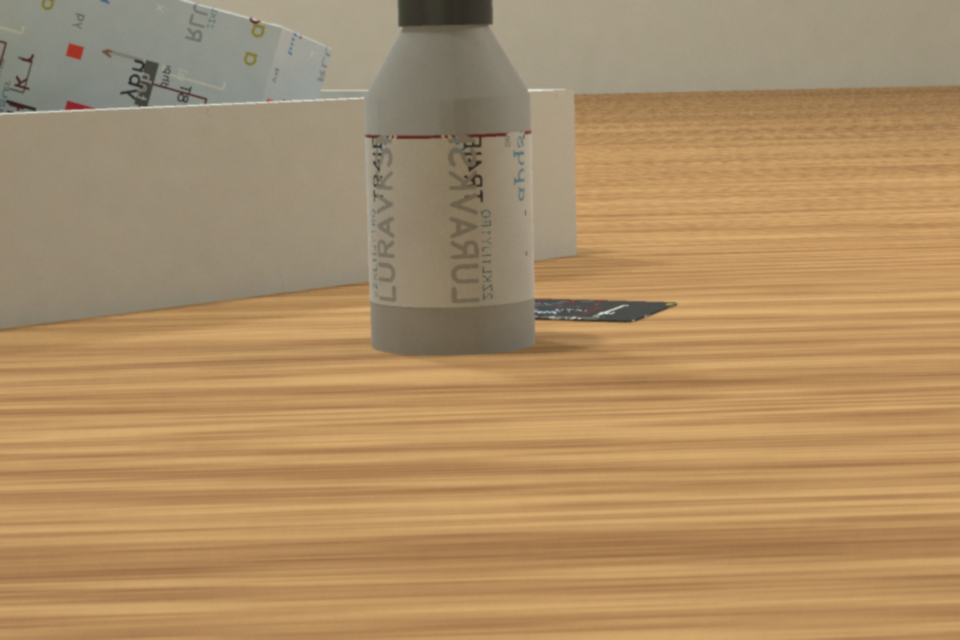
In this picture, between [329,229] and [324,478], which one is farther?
[329,229]

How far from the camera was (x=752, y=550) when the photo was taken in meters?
0.396

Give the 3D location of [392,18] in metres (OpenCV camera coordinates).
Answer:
(-0.175, -0.602, 4.247)

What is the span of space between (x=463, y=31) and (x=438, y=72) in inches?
0.66

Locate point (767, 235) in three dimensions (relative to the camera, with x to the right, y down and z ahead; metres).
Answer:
(0.141, -0.042, 1.044)

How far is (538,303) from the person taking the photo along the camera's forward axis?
0.780 meters

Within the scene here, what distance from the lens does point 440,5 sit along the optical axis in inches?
25.79

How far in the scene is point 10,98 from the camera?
0.908m

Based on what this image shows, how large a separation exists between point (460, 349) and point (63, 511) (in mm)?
230

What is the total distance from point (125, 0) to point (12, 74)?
60mm

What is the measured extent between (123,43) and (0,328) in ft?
0.625

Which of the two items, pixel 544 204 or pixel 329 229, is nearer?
pixel 329 229

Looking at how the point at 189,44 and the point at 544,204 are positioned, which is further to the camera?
the point at 544,204

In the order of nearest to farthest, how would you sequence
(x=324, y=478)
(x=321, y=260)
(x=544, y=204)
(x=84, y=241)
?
(x=324, y=478), (x=84, y=241), (x=321, y=260), (x=544, y=204)

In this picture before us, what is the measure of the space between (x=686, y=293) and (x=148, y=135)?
21.1 cm

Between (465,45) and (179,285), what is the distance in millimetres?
198

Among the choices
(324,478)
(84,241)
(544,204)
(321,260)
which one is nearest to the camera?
(324,478)

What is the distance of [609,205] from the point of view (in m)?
1.265

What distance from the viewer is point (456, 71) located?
0.651m

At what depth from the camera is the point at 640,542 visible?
405 millimetres

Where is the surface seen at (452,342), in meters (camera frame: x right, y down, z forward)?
(-0.009, 0.007, 0.657)

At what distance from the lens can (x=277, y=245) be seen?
2.749 ft

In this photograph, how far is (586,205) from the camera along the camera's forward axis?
1.269 meters
